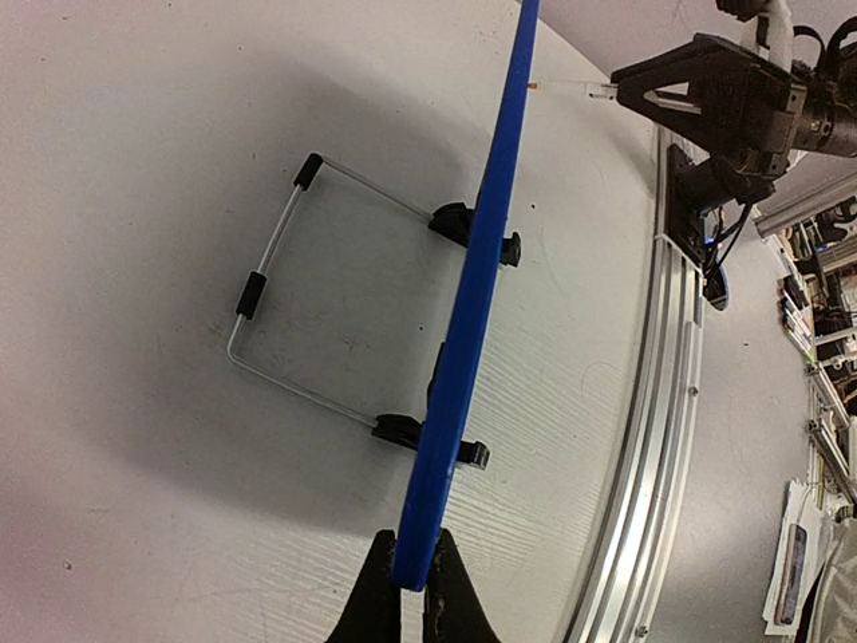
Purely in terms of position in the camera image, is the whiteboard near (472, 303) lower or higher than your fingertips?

higher

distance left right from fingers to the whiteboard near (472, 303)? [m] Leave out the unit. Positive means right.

0.008

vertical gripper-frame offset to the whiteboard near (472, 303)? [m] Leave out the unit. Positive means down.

-0.059

